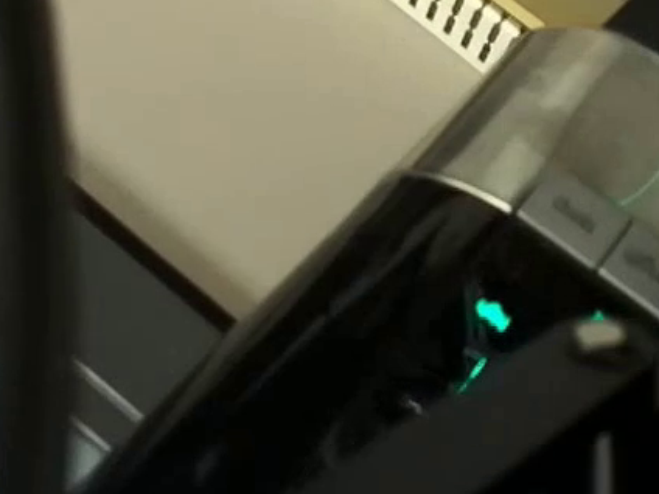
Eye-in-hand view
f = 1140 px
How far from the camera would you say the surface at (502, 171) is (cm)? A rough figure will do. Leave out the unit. 18
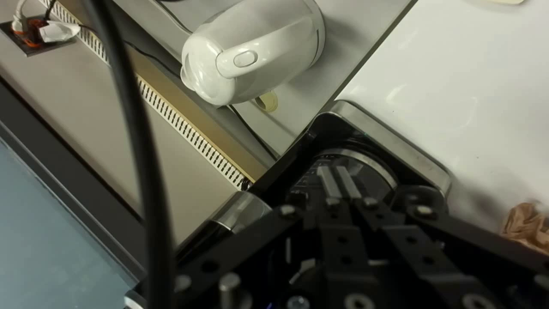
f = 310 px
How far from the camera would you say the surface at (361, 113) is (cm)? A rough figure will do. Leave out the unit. 43
